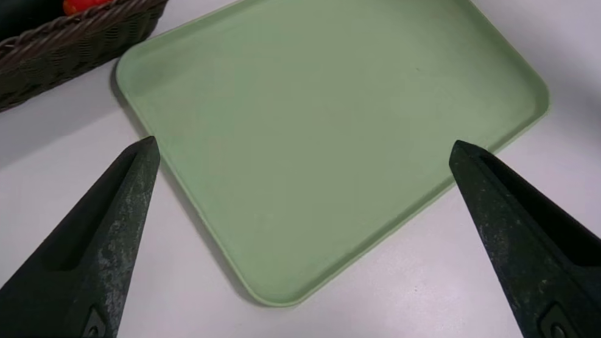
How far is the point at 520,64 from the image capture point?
44.4 centimetres

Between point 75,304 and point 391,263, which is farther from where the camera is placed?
point 391,263

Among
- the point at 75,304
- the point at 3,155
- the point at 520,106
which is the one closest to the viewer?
the point at 75,304

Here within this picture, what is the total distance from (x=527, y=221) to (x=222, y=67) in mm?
325

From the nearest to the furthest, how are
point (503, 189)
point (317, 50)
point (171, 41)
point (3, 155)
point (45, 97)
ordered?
point (503, 189) < point (3, 155) < point (45, 97) < point (171, 41) < point (317, 50)

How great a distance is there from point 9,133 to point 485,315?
1.417 feet

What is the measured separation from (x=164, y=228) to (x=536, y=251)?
0.916 ft

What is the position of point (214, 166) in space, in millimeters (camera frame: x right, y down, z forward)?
(-75, -2, 337)

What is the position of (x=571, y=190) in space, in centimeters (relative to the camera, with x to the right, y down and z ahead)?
(26.9, 2.2, 40.8)

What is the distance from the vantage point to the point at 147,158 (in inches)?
4.30

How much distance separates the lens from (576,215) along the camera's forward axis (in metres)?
0.400

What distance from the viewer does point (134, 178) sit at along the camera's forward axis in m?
0.099

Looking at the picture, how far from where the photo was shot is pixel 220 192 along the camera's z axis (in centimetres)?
33.1

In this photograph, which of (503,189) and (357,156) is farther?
(357,156)

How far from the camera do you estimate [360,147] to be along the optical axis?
1.223ft

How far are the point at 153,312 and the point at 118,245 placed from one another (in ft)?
0.772

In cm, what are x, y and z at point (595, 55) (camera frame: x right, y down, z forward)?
(34.5, -13.3, 48.1)

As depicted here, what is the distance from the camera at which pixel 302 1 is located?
1.367 feet

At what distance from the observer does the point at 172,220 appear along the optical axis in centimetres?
31.6

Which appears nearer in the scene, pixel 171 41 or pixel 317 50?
pixel 171 41

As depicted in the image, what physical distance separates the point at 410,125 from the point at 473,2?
18.1 centimetres

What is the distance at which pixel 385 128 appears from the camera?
385 mm

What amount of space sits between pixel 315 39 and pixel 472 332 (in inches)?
12.00
